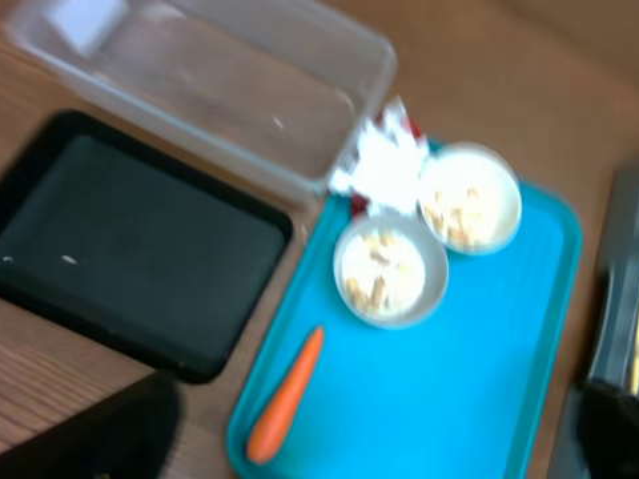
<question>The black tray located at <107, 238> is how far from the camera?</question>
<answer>17.4 inches.</answer>
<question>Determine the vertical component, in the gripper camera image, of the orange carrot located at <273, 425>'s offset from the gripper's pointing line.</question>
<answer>10.4 inches down.</answer>
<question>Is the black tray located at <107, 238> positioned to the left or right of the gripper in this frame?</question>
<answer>Left.</answer>
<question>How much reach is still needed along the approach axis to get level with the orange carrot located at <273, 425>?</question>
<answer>8.6 inches.</answer>
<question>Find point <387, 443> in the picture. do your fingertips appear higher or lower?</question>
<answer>Higher.</answer>
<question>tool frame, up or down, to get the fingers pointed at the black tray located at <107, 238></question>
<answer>Down.</answer>
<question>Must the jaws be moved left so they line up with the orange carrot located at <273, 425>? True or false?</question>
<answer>True.</answer>
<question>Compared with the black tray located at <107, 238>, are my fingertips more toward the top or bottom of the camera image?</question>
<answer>Bottom.</answer>
